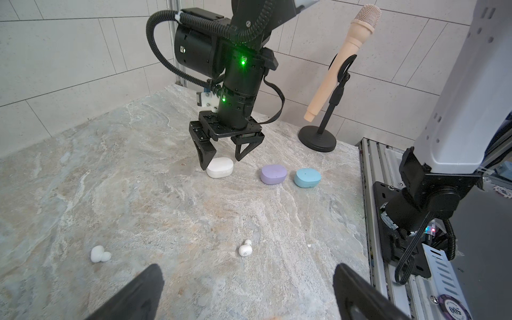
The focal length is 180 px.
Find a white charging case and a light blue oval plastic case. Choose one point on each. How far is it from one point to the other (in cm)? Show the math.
White charging case: at (219, 169), depth ≈ 38.6 cm
Light blue oval plastic case: at (308, 177), depth ≈ 40.1 cm
Difference in the image plane ≈ 19.8 cm
Depth difference = 40.1 − 38.6 = 1.5 cm
Distance = √(difference in the image plane² + depth difference²) = √(19.8² + 1.5²) = 19.9 cm
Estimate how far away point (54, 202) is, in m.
0.309
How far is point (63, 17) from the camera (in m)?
0.392
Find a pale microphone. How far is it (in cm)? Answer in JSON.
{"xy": [363, 24], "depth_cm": 35.8}
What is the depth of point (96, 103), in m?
0.507
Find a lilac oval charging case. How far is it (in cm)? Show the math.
Location: (274, 172)
Edge pixels: (260, 174), (286, 174)
Size in pixels = 286 − 260 = 26 px
Physical size ≈ 5.8 cm
Depth = focal length × physical size / size in pixels = 180 × 5.8 / 26 = 40.2 cm
